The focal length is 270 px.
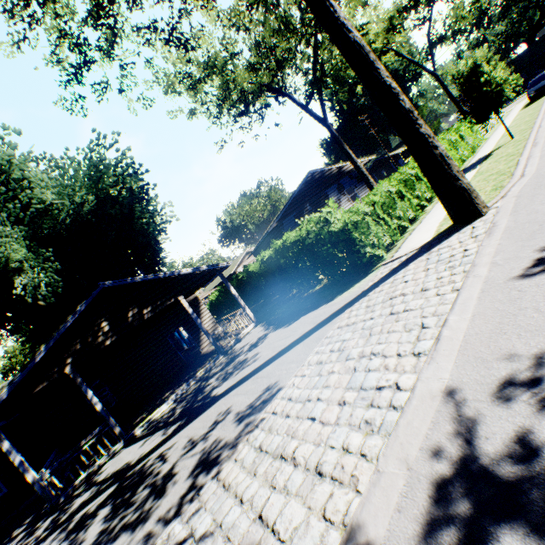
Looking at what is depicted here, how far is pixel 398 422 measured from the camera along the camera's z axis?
3324 millimetres

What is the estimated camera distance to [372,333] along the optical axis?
18.4 ft

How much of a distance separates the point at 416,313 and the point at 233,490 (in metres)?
4.34

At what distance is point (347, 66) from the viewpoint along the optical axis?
19125 mm

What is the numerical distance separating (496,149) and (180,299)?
18.4 metres

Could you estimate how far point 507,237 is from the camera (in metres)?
5.62

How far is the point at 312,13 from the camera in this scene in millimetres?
7570

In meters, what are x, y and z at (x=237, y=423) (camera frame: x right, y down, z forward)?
(-0.80, 3.40, 6.13)

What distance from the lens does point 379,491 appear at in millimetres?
2750

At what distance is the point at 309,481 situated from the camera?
3379 mm

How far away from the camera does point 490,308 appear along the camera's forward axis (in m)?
4.08

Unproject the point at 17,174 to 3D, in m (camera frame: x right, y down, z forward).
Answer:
(-19.20, -7.40, 20.52)

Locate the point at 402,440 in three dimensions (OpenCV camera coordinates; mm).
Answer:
(1473, 1907, 3090)

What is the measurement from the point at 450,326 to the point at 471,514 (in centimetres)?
270

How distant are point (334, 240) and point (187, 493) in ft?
27.3

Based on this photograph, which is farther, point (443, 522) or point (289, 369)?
point (289, 369)

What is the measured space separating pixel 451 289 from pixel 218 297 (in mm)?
31757

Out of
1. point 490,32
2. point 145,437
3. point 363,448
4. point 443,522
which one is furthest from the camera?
point 490,32

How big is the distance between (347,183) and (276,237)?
838 cm

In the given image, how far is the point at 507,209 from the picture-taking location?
6.91 m

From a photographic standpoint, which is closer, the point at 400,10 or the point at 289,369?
the point at 289,369

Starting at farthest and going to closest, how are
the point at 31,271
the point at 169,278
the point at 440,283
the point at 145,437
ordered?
the point at 31,271, the point at 169,278, the point at 145,437, the point at 440,283

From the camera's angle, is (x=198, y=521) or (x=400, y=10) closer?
(x=198, y=521)
